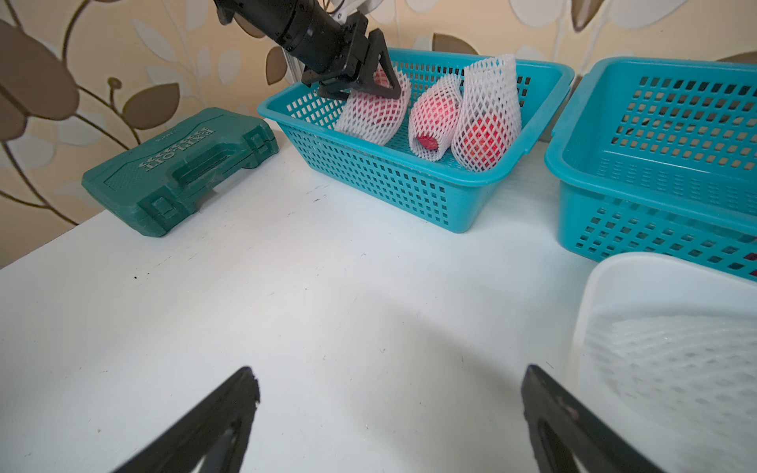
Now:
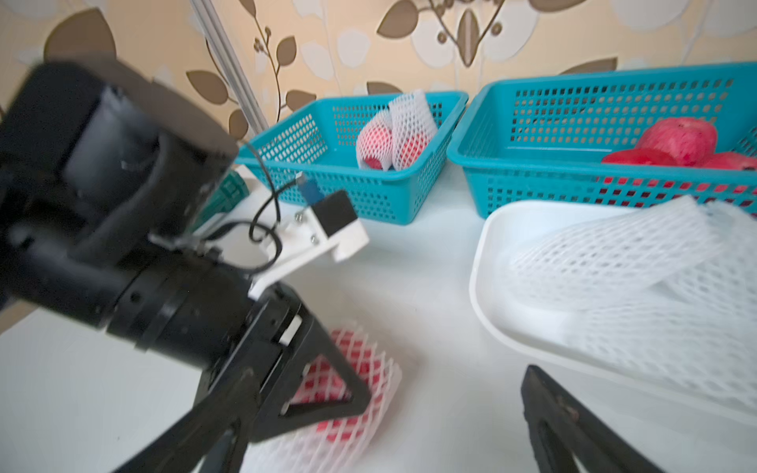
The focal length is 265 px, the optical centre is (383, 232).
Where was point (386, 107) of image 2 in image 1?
[454, 70]
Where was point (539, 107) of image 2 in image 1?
[670, 104]
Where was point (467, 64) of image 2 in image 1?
[578, 27]
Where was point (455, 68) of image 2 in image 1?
[559, 31]
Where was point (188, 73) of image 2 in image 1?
out of view
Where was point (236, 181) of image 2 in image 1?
[265, 135]
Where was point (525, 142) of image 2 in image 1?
[632, 149]
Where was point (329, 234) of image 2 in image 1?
moved
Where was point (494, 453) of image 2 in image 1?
out of view
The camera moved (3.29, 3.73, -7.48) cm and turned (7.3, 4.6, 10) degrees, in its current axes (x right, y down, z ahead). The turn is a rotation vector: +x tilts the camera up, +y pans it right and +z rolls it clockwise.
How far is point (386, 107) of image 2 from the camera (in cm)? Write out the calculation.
In image 1: (454, 70)
Lens distortion: small, but non-square pixels can throw off triangulation
Estimated depth ≈ 51.6 cm
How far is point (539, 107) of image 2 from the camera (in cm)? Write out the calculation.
In image 1: (670, 104)
Lens distortion: small, but non-square pixels can throw off triangulation
Estimated depth ≈ 43.1 cm
